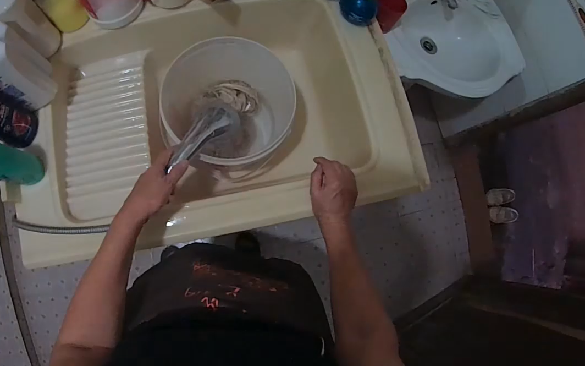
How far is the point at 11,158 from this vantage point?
1.417ft

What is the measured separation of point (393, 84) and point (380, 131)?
11.0 cm

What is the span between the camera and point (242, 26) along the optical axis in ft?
2.564

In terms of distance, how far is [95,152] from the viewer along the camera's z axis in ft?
1.952

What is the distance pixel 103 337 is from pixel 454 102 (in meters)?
1.487

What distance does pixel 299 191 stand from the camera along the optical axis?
2.415ft

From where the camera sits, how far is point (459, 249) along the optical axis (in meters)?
1.477

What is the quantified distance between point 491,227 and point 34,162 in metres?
1.900

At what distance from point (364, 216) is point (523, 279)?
3.879 feet

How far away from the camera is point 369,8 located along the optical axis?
0.619 meters

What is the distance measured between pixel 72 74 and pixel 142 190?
412 millimetres

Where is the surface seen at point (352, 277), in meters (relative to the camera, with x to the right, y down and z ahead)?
(0.092, 0.135, 0.481)

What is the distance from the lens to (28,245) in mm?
489

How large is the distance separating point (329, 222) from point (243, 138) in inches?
11.57

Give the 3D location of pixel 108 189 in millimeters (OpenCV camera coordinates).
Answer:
(-354, 9, 585)

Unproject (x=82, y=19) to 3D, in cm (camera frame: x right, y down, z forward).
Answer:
(-41.5, -35.8, 54.6)

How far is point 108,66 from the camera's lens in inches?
25.44

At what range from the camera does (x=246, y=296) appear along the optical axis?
41.4 cm
